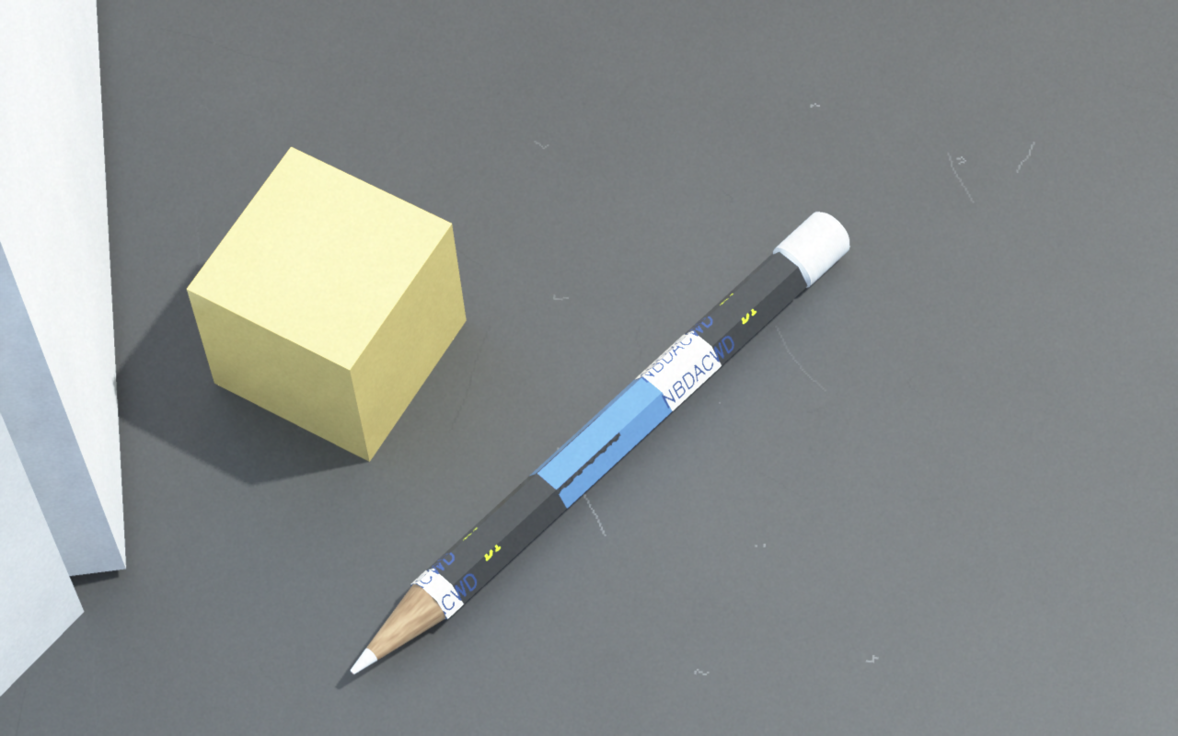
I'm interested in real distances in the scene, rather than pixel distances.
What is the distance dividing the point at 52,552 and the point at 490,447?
94mm

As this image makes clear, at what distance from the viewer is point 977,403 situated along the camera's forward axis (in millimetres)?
652

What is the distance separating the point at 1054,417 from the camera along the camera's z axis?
649mm

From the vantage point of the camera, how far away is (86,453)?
0.60 m

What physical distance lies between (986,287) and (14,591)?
20.9 centimetres

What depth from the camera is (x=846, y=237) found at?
0.66 m

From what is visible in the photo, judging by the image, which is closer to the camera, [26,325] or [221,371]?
[26,325]

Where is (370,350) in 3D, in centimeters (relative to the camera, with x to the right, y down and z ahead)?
(-4.3, -0.4, 62.3)

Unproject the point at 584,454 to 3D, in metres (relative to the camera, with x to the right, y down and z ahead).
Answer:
(-0.001, 0.017, 0.638)

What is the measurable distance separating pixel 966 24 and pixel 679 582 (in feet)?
0.49

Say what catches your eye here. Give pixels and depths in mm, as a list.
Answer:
- pencil (611, 433): 640 mm

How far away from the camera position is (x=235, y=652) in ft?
2.07

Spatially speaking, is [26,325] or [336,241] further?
[336,241]

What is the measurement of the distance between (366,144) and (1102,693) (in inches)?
7.78

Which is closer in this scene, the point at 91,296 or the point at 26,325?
the point at 26,325

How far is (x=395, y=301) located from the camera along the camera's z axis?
0.62 metres

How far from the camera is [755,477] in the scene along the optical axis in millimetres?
645

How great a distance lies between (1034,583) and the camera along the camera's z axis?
63.1cm
